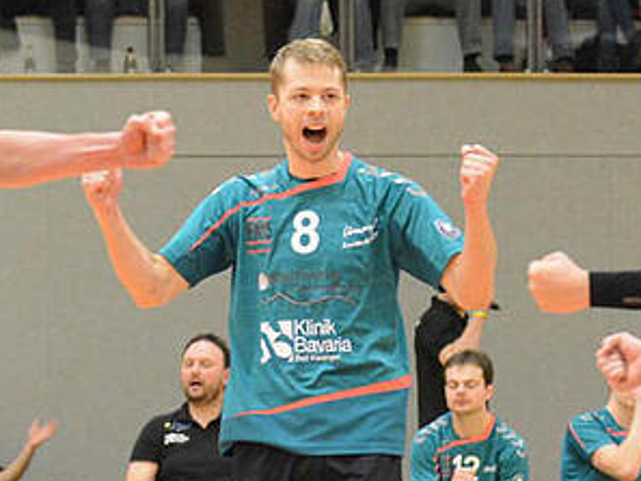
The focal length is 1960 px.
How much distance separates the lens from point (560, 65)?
12851 millimetres

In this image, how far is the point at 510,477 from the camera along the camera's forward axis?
10059 millimetres

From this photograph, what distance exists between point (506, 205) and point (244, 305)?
7.51 metres

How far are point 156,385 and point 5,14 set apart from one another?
8.47 ft

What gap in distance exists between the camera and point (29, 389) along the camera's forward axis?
41.5 feet

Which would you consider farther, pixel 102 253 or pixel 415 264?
pixel 102 253

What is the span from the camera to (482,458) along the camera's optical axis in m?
10.1

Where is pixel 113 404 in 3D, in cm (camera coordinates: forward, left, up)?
(1271, 135, -106)

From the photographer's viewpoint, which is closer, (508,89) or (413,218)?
(413,218)

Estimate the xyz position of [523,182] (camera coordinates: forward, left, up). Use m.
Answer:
(13.03, -1.34, 0.39)

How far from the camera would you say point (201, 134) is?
12.7 meters

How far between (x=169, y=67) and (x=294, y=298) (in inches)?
283

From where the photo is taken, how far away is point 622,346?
4360mm

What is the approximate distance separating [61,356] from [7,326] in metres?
0.40

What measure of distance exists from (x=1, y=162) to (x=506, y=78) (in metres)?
8.84

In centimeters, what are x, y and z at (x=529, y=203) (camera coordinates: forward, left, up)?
(1302, -138, 24)

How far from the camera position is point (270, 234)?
5662 mm

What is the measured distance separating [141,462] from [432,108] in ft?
12.9

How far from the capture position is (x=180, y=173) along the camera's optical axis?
502 inches

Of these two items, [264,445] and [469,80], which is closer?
[264,445]

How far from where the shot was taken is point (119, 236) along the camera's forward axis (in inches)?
213
